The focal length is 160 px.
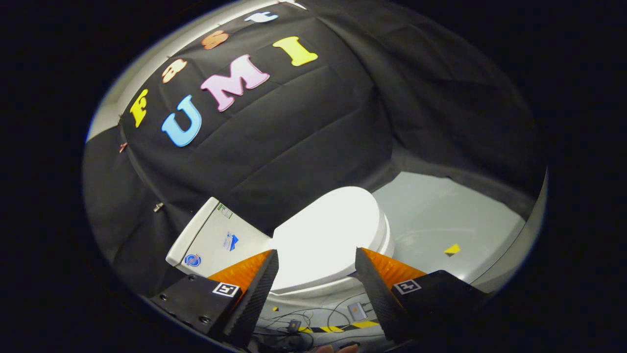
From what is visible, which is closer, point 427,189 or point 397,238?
point 397,238

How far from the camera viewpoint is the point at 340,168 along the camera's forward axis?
1022 mm

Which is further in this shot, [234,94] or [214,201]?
[234,94]

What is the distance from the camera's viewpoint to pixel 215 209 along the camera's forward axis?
0.51 metres

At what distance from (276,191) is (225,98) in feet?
2.42

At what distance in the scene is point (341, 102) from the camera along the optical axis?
82.0 cm

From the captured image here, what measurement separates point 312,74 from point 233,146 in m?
0.66

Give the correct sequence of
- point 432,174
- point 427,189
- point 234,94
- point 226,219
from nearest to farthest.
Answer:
point 226,219 → point 234,94 → point 427,189 → point 432,174

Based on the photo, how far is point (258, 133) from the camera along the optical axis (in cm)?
81.1

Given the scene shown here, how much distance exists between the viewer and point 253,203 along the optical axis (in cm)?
100.3

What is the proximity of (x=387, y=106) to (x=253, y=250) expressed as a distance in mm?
1157

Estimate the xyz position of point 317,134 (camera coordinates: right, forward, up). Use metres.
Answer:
(0.001, 0.885, 0.320)

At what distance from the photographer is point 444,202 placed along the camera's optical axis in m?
0.67

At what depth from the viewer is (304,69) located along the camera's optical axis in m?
0.69

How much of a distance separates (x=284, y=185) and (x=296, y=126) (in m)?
0.42

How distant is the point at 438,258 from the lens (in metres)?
0.49

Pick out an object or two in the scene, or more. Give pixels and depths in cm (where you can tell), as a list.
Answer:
- black cloth wall [303, 132]: 86.3 cm
- floor [441, 220]: 62.2 cm
- toilet lid [325, 236]
- tank [215, 240]: 41.6 cm

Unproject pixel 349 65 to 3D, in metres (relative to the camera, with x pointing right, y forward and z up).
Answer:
(0.194, 0.715, 0.827)
